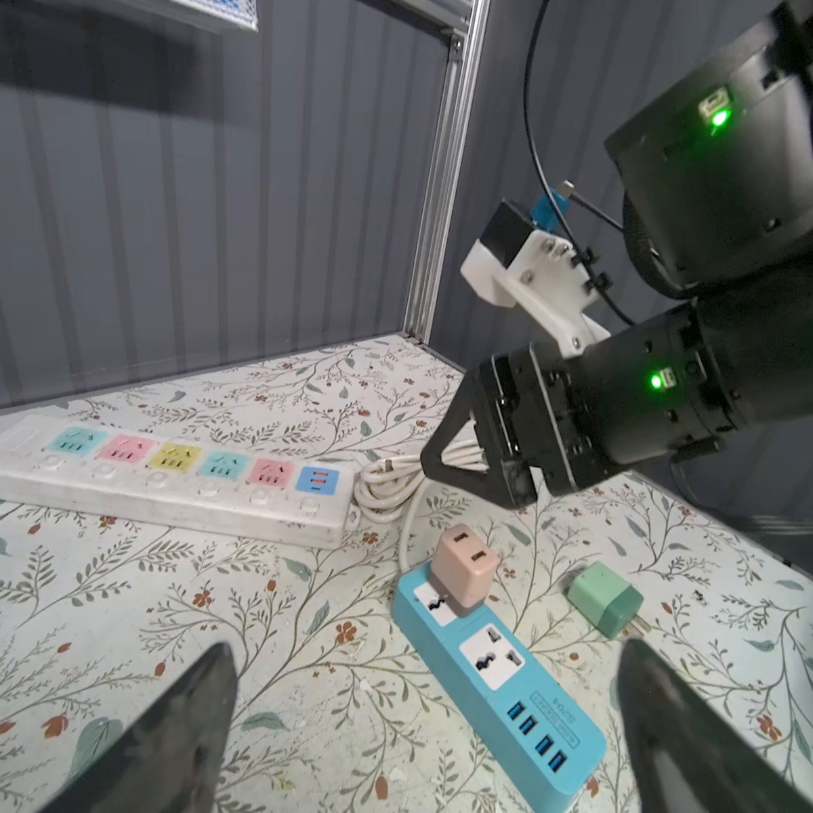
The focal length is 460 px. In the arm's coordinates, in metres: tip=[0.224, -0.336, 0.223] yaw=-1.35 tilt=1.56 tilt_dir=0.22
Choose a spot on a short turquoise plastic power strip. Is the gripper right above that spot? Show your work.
Short turquoise plastic power strip: pixel (507, 696)
Where the gripper would land: below the image
Offset right in the image ~ 0.086 m
Offset up in the image ~ 0.115 m
Image right, in the arm's axes = (cos(yaw), sin(yaw)) = (cos(-1.35), sin(-1.35)) = (0.219, -0.976)
Image up, in the arm's axes = (-sin(yaw), cos(yaw)) = (0.976, 0.219)
Move = offset right * image right + offset up * image up = 0.086 * (0.219, -0.976) + 0.115 * (0.976, 0.219) = (0.131, -0.059) m
New position = tip + move = (0.224, -0.336) + (0.131, -0.059) = (0.355, -0.395) m
Distance to move = sqrt(0.131**2 + (-0.059)**2) = 0.144 m
Lined up (within 0.02 m)? 0.144 >= 0.02, so no
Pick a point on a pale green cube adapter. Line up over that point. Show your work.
Pale green cube adapter: pixel (606, 601)
Where the gripper would land: below the image
Offset right in the image ~ 0.181 m
Offset up in the image ~ 0.196 m
Image right, in the arm's axes = (cos(yaw), sin(yaw)) = (cos(-1.35), sin(-1.35)) = (0.219, -0.976)
Image up, in the arm's axes = (-sin(yaw), cos(yaw)) = (0.976, 0.219)
Move = offset right * image right + offset up * image up = 0.181 * (0.219, -0.976) + 0.196 * (0.976, 0.219) = (0.231, -0.134) m
New position = tip + move = (0.224, -0.336) + (0.231, -0.134) = (0.455, -0.470) m
Distance to move = sqrt(0.231**2 + (-0.134)**2) = 0.267 m
Lined up before the move (within 0.02 m)? 0.267 >= 0.02, so no
